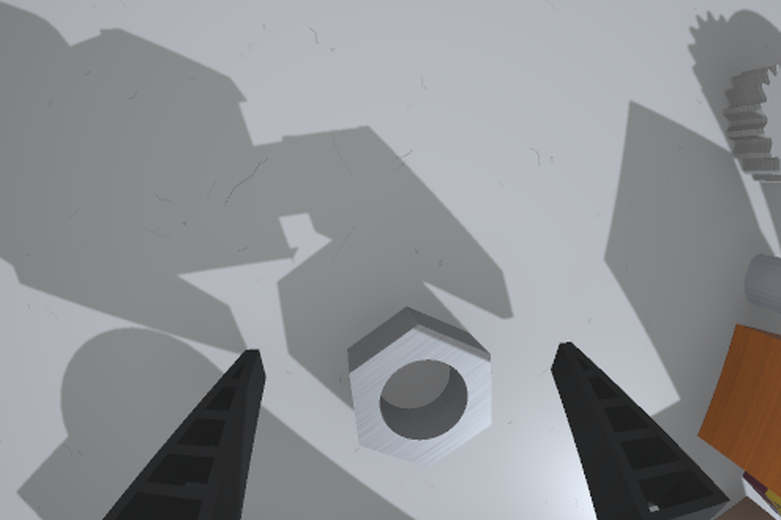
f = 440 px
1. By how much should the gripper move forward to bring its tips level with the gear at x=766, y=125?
about 3.5 cm
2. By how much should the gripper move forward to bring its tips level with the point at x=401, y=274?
about 2.0 cm
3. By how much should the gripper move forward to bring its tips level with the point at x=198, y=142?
about 3.2 cm
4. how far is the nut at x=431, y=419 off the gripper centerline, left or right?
right: 0.6 cm
